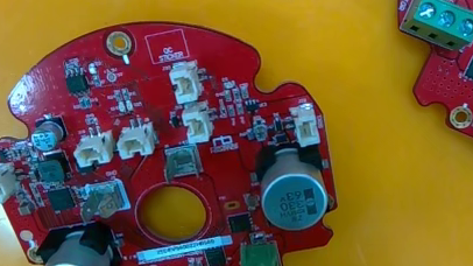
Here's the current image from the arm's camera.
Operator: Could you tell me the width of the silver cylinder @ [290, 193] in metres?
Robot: 0.015
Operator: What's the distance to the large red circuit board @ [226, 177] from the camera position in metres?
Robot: 0.125
